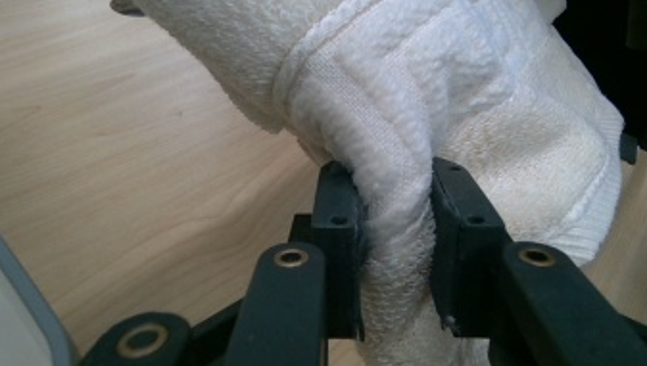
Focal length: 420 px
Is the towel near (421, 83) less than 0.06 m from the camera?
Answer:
no
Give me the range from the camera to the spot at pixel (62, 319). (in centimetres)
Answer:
21.8 cm from the camera.
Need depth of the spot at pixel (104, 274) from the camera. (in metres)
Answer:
The spot at pixel (104, 274) sits about 0.236 m away.
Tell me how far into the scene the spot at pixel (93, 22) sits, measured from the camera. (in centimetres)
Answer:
About 39.1 cm from the camera.
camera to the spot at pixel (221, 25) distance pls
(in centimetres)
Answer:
The depth is 8.5 cm.
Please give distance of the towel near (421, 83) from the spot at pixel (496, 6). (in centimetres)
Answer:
Just about 5.5 cm.
